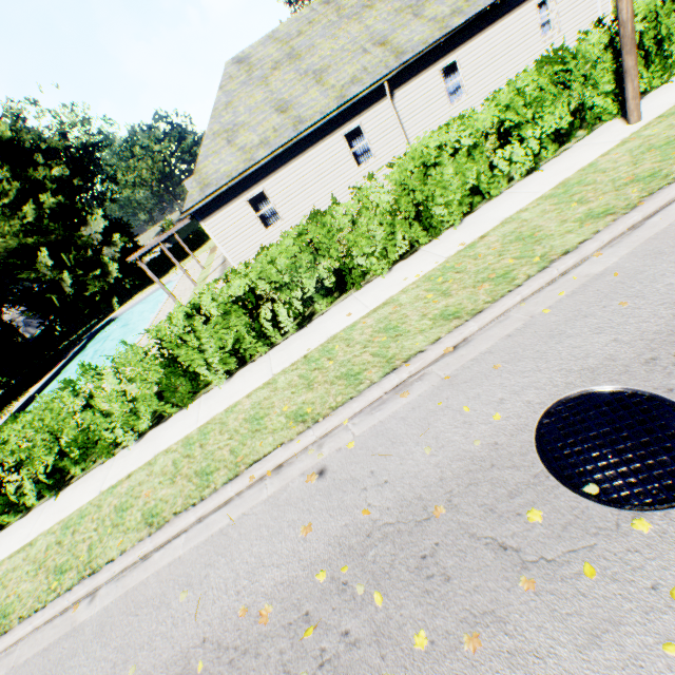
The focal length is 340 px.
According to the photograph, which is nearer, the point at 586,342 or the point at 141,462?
the point at 586,342

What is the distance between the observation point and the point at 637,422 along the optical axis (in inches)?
109

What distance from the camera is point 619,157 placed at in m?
5.96

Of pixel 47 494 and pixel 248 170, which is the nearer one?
pixel 47 494

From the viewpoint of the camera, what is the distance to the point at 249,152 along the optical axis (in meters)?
14.1

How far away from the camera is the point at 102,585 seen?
4617 mm

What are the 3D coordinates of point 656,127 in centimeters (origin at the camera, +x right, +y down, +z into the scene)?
(578, -381, 611)

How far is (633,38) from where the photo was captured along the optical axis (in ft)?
19.5

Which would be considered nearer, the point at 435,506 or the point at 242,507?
the point at 435,506

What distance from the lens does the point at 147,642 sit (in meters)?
3.58

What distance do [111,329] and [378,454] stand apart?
35774 mm

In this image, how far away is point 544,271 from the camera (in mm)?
4660

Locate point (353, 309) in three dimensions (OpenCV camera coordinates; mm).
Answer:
(330, -565, 6820)

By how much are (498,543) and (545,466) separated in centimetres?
77

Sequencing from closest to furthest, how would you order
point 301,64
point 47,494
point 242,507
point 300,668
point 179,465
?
point 300,668 → point 242,507 → point 179,465 → point 47,494 → point 301,64

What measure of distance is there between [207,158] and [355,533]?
626 inches

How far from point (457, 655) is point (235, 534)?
2745 mm

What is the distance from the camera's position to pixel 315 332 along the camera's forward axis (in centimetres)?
691

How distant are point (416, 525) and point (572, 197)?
590 cm

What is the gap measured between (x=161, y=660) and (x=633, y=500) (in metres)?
4.46

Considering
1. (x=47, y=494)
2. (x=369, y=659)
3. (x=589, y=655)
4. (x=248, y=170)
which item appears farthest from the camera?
(x=248, y=170)

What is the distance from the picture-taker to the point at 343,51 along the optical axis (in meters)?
14.9

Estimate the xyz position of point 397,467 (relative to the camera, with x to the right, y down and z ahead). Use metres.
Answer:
(0.64, 1.40, 3.63)
